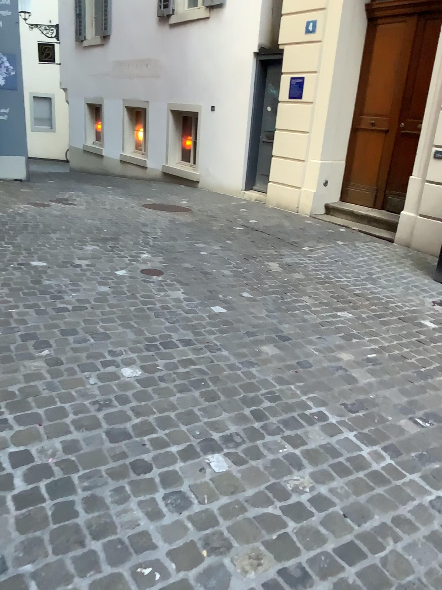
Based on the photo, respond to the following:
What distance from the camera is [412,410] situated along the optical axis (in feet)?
7.87

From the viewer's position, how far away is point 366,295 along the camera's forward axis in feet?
13.2

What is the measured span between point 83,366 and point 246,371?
0.82 metres

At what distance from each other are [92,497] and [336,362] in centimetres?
165

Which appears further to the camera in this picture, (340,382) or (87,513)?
(340,382)

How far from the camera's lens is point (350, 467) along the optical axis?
1912 mm

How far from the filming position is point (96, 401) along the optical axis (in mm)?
2094

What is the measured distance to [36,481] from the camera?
1614 millimetres

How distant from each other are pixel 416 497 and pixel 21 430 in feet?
4.91

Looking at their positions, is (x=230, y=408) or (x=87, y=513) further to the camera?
(x=230, y=408)

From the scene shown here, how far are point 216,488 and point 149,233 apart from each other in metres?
3.49

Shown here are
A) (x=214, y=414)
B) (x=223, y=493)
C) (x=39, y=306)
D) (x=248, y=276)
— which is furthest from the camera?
(x=248, y=276)

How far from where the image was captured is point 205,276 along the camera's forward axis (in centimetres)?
390

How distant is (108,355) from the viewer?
97.9 inches

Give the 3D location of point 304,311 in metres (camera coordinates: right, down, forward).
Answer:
(0.60, 0.16, 3.49)

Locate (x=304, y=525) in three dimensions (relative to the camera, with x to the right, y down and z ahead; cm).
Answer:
(27, 78, 161)

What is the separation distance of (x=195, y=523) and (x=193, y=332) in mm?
1443

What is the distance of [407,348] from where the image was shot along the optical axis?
3125 mm

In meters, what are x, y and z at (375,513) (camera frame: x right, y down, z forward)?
(0.54, 0.78, 1.70)

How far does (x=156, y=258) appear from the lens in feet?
13.6

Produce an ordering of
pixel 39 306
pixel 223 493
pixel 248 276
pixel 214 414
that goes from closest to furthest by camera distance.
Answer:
pixel 223 493 → pixel 214 414 → pixel 39 306 → pixel 248 276

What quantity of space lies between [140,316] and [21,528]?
1659 millimetres

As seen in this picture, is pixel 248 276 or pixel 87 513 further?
pixel 248 276
